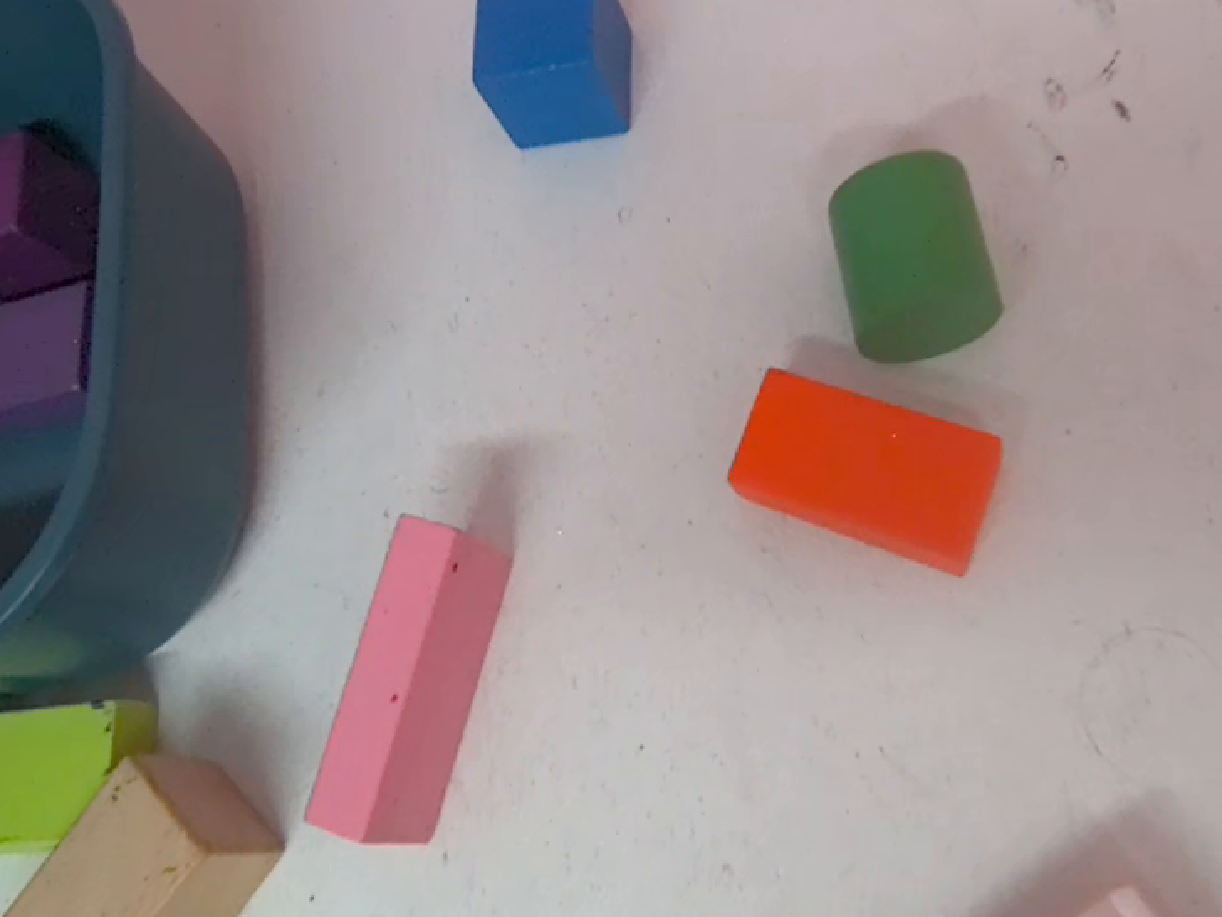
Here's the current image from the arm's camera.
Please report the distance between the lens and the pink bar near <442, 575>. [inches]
~9.2 in
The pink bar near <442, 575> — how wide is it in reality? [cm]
~2.7 cm
